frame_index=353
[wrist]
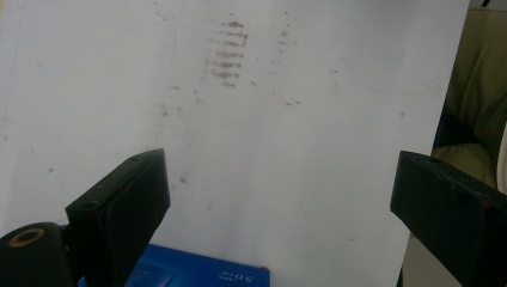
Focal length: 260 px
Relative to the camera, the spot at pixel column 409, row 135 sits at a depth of 11.0 inches.
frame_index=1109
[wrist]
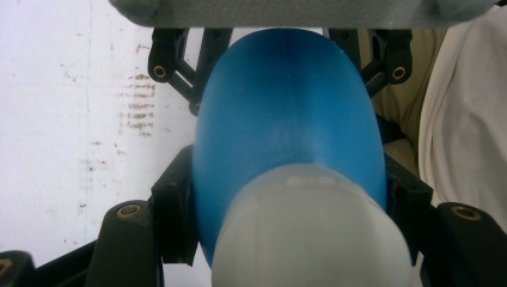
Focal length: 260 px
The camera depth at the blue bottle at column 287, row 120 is 2.8 inches.
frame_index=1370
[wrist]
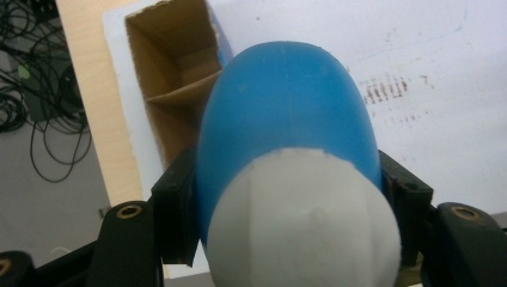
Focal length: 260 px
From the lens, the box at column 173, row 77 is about 16.4 inches away.
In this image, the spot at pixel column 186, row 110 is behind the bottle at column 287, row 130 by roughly 13.3 inches.
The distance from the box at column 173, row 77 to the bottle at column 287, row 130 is 15.3 inches.
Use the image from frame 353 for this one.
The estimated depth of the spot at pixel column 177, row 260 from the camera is 11.0 inches.
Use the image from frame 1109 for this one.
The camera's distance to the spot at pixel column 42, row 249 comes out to 12.5 inches.
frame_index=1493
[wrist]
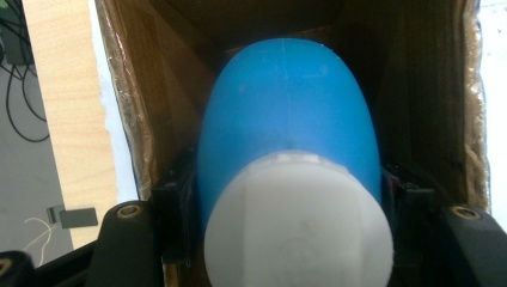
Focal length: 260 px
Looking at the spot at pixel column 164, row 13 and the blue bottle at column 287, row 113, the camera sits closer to the blue bottle at column 287, row 113.
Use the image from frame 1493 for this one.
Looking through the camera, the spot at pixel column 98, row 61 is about 10.4 inches away.
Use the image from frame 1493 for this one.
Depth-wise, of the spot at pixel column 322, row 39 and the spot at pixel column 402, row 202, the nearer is the spot at pixel column 402, row 202.
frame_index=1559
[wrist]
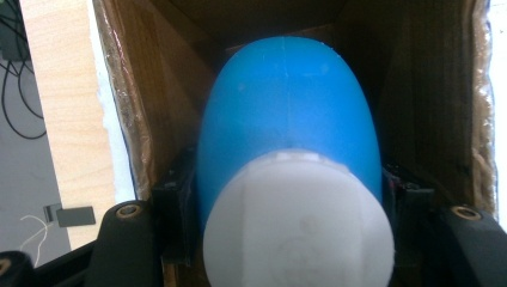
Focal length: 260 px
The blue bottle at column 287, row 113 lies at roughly 2.9 inches from the camera.
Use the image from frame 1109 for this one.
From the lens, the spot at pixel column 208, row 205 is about 2.9 inches away.
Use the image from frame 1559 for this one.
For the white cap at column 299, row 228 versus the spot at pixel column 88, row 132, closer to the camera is the white cap at column 299, row 228.
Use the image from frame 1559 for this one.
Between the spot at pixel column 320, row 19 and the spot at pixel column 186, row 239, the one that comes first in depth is the spot at pixel column 186, row 239.
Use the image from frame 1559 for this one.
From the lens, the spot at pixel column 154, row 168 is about 2.8 inches away.
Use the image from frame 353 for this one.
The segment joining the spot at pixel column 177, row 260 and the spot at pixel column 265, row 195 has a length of 4.6 inches.
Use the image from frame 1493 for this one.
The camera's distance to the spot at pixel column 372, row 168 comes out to 3.1 inches.
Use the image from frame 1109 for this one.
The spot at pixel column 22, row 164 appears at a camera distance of 12.1 inches.
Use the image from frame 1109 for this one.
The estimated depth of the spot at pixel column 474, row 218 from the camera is 2.6 inches.
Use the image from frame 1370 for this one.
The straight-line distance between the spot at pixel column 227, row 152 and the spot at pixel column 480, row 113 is 20.0 inches.
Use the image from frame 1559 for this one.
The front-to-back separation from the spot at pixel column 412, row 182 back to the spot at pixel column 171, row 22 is 1.6 inches.
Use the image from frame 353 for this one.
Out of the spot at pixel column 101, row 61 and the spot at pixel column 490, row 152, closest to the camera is the spot at pixel column 101, row 61.
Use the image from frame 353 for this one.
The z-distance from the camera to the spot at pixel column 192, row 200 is 11.5 inches.
